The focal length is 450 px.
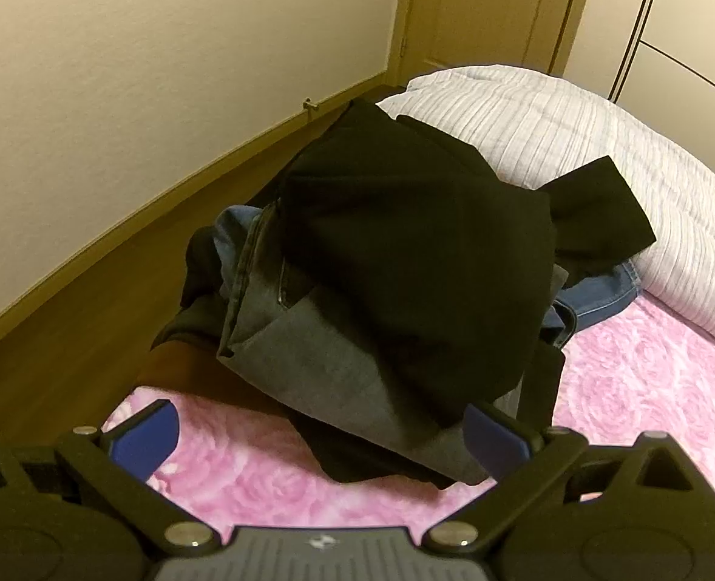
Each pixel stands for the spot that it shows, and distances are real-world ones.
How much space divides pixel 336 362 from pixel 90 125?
1.121 meters

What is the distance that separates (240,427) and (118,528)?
0.394m

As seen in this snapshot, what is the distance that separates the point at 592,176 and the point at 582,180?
0.066 feet

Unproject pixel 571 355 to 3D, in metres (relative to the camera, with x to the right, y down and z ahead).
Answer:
(0.334, 0.097, 0.640)

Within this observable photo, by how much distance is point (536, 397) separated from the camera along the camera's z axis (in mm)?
460

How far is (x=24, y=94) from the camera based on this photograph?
0.804 m

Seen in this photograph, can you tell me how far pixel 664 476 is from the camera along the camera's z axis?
2.89 inches

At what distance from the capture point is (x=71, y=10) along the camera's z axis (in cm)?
77.8

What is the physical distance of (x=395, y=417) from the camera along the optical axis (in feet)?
1.220

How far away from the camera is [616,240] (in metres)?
0.687

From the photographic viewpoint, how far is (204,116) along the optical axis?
4.566 ft

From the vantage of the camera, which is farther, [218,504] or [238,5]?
[238,5]

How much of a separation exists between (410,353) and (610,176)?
575 mm

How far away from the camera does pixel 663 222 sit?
2.390 ft

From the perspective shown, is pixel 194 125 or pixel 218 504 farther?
pixel 194 125

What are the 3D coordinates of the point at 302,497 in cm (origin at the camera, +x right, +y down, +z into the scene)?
(-5.0, 19.8, 39.7)

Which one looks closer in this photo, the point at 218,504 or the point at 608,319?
the point at 218,504
